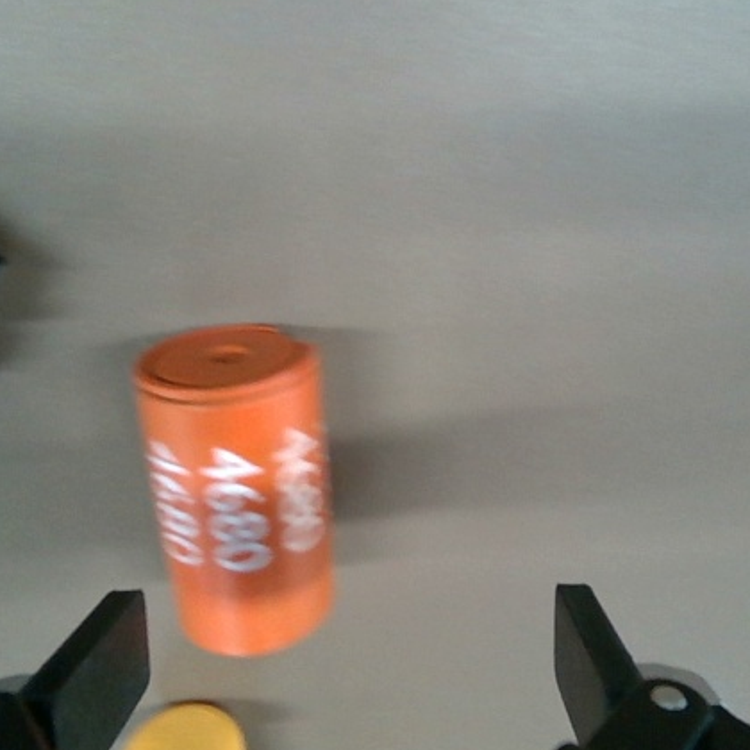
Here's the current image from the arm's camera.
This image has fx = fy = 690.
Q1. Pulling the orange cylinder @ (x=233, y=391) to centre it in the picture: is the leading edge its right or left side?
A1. right

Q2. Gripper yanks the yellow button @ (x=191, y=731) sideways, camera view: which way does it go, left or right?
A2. right

